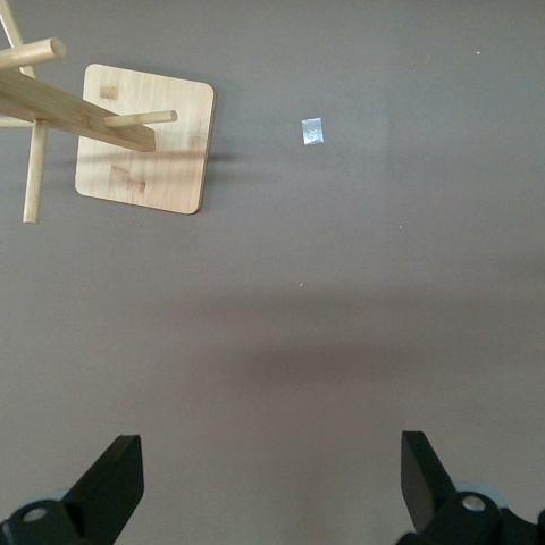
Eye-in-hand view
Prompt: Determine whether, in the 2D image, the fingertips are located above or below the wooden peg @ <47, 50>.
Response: Below

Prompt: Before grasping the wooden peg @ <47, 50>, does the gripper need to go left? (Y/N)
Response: Y

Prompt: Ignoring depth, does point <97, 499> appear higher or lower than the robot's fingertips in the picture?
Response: Lower

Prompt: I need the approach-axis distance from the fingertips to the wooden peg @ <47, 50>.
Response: 7.3 centimetres

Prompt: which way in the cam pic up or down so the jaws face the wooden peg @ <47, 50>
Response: Up

